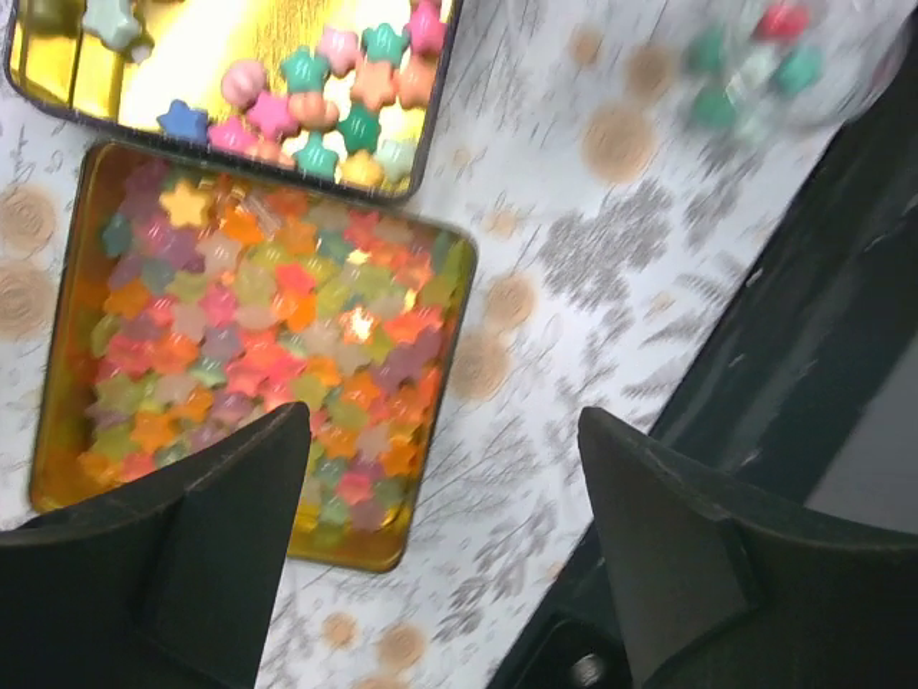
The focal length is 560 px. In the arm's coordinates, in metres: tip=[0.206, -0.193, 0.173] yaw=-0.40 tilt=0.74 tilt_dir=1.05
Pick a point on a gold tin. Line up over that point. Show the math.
Gold tin: pixel (62, 481)
Spot straight below the gripper: (416, 343)
Offset right in the image ≈ -0.172 m
Offset up in the image ≈ -0.062 m
Image right, in the arm's axes = (cos(yaw), sin(yaw)) = (cos(-0.40), sin(-0.40)) = (0.921, -0.389)
Image up, in the arm's axes = (-sin(yaw), cos(yaw)) = (0.389, 0.921)
Move = offset right · image right + offset up · image up = -0.172 · (0.921, -0.389) + (-0.062) · (0.389, 0.921) = (-0.183, 0.010) m
New position = tip + move = (0.206, -0.193) + (-0.183, 0.010) = (0.023, -0.183) m
Length of the move = √((-0.183)² + 0.010²) = 0.183 m
Lined up before moving (within 0.02 m)? 0.183 ≥ 0.02, so no
